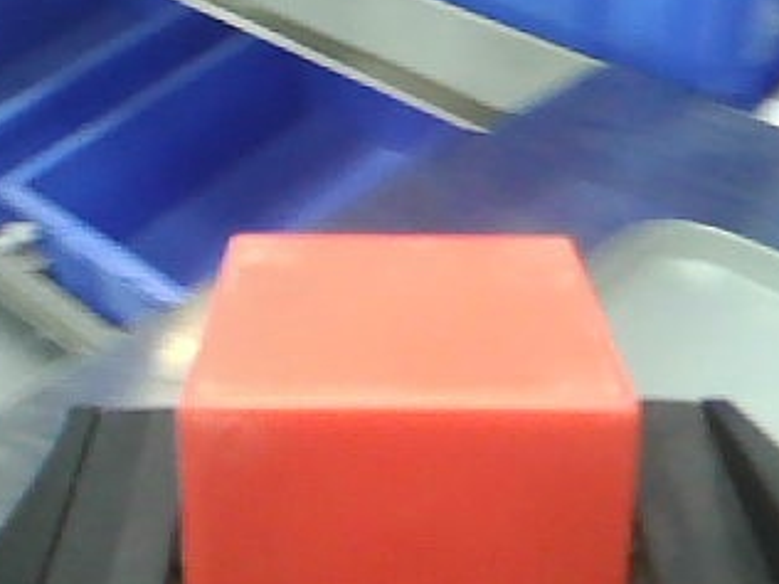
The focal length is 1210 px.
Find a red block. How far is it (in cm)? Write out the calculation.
Location: (410, 412)
Opposite edges: (186, 505), (632, 505)
Span in pixels = 632 - 186 = 446 px
Physical span ≈ 3.2 cm
Distance from the camera = focal length * physical span / span in pixels = 1210 * 3.2 / 446 = 8.7 cm
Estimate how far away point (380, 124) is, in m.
1.545
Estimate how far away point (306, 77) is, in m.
1.584
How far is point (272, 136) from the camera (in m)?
1.619
